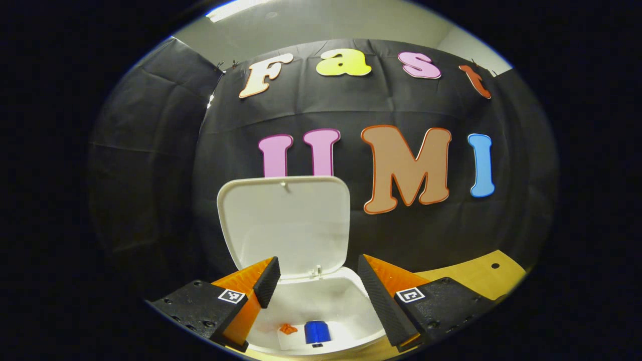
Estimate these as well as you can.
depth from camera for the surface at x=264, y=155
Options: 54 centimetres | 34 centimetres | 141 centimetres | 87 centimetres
54 centimetres
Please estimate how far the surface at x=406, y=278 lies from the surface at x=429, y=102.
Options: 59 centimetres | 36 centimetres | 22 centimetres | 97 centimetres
59 centimetres
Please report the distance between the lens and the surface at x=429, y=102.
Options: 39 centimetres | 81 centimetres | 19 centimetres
39 centimetres
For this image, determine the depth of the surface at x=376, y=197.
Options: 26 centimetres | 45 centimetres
45 centimetres
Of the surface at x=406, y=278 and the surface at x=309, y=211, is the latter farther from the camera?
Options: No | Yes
Yes
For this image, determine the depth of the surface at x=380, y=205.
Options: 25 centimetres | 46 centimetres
46 centimetres
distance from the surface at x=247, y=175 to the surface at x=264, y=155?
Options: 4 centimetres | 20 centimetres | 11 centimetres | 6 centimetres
11 centimetres
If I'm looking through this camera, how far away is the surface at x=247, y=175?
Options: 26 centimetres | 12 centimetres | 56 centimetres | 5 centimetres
56 centimetres
